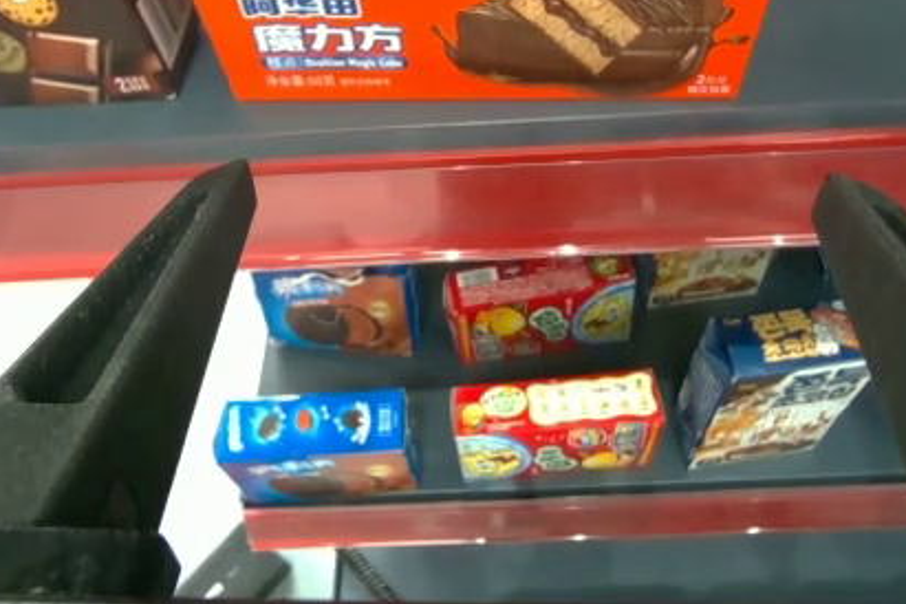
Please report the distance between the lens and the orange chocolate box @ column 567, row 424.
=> Estimated at 47.6cm.
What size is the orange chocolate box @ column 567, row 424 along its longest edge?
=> It's 13.9cm long.
